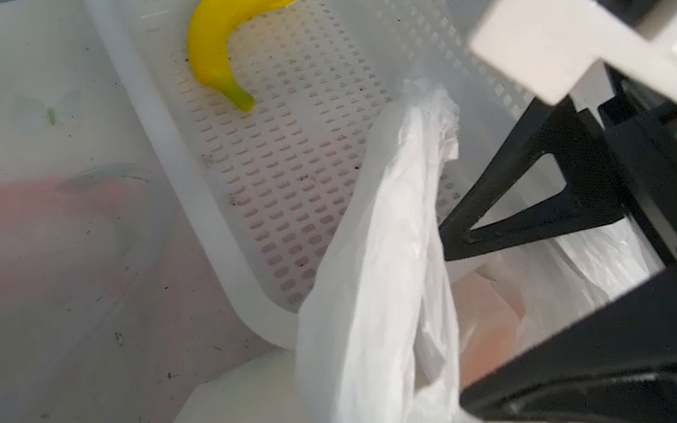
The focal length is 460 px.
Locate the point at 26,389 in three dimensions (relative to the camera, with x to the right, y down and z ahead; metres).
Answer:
(-0.167, 0.088, 0.265)

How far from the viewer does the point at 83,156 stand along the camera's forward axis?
1.097ft

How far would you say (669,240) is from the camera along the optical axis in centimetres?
11.4

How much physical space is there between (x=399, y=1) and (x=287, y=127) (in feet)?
0.485

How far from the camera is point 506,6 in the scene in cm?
7.1

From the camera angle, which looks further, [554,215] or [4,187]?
[4,187]

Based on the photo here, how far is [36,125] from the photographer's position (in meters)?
0.338

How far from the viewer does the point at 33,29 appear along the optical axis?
374mm

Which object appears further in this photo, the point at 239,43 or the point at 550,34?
the point at 239,43

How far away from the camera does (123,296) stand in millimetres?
297

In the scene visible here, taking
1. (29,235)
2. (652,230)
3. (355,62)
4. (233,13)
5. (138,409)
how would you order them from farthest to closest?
(355,62), (233,13), (29,235), (138,409), (652,230)

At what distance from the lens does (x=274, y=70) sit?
39.8 centimetres

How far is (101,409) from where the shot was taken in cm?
26.7

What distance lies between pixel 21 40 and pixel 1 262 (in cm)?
17.6

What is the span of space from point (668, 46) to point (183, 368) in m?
0.281

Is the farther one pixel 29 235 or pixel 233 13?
pixel 233 13

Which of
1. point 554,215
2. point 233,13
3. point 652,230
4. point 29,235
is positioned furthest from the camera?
point 233,13

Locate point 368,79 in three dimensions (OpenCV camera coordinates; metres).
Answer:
(0.029, -0.114, 0.417)

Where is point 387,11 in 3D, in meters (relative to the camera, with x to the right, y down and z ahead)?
(0.045, -0.171, 0.408)

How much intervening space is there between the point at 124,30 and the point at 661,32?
0.848 ft

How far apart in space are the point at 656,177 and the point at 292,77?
1.068ft

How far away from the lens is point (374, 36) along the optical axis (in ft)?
1.401

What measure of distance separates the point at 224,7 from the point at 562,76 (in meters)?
0.352
